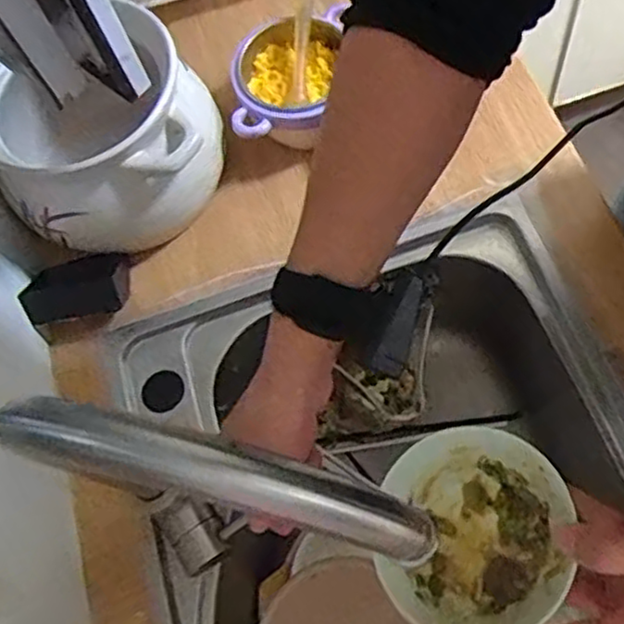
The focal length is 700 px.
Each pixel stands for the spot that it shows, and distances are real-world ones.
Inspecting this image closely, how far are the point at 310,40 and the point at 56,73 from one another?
1.054 ft

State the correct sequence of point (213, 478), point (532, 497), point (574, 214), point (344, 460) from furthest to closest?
point (344, 460), point (574, 214), point (532, 497), point (213, 478)

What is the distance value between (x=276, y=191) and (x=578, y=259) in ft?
1.010

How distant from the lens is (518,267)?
2.171ft

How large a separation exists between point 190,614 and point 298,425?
0.222m

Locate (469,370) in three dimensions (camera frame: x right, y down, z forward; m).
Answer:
(0.180, 0.066, 0.789)

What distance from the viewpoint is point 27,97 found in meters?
0.700

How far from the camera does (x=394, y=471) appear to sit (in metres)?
0.442

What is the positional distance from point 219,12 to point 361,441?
52.7 centimetres

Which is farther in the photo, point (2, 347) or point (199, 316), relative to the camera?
point (199, 316)

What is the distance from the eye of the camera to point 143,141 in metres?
0.591

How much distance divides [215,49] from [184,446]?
2.143 ft

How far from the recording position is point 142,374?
0.669 meters

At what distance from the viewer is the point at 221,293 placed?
68.8cm

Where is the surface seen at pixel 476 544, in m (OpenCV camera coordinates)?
(0.108, 0.152, 0.463)

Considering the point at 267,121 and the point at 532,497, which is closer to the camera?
the point at 532,497

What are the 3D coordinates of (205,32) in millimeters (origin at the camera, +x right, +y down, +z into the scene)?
(-124, -328, 813)

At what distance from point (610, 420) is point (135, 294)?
45.1cm

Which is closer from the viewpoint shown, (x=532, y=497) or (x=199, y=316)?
(x=532, y=497)

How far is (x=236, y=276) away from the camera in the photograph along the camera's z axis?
2.270 ft

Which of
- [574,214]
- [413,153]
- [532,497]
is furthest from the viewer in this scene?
[574,214]

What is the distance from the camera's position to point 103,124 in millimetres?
785

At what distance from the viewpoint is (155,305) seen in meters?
0.685
